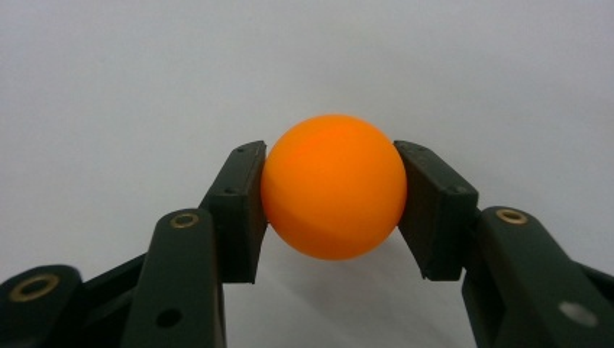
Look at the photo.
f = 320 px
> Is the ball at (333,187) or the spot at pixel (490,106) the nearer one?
The ball at (333,187)
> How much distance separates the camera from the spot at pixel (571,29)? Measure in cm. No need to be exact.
16 cm
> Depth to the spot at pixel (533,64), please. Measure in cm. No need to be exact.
15 cm
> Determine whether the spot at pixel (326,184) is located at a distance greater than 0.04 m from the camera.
Yes
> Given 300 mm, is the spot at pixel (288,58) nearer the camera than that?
Yes
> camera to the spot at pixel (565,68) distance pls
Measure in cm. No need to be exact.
15 cm
